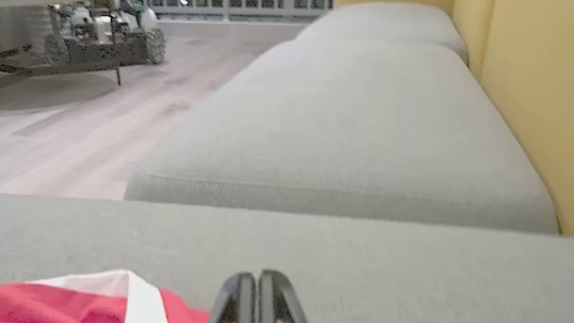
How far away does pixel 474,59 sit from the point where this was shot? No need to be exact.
153 cm or so.
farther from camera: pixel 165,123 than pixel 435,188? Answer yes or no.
yes
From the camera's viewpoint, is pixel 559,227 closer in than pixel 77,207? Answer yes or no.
no
